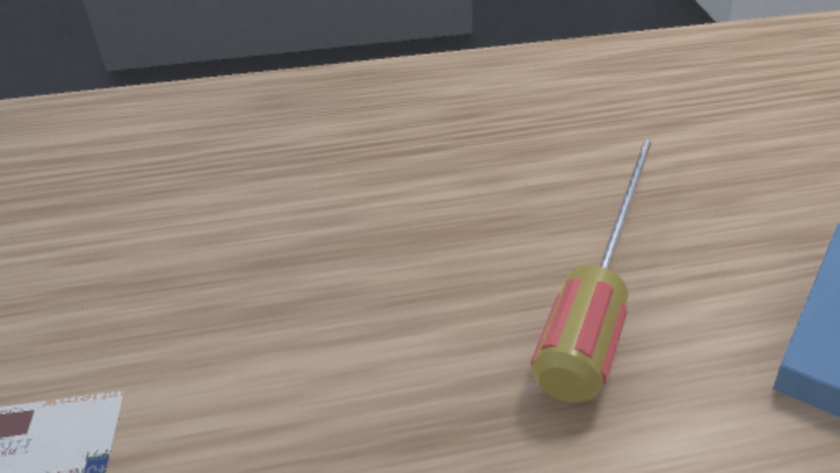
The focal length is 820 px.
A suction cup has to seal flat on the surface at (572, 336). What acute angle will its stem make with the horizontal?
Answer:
82 deg
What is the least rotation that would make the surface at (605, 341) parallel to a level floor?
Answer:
53 deg
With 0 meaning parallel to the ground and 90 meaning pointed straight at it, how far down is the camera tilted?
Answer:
41 deg
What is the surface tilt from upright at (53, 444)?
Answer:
90 deg
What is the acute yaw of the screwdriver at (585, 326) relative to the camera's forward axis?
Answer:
26 deg
